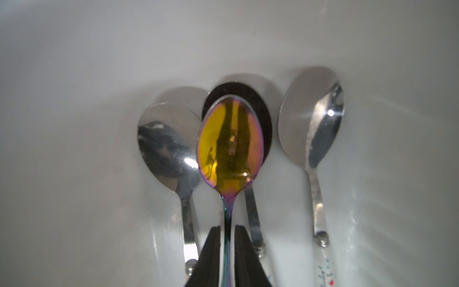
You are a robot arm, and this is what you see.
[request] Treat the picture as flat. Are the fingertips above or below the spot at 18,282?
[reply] Above
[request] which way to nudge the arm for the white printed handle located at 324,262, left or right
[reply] Right
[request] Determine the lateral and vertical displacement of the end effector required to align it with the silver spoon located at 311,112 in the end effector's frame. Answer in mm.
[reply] 42mm to the right; 65mm up
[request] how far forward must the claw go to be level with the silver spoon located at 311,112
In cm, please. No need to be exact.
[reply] 2cm
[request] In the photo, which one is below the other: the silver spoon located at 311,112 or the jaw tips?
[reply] The jaw tips
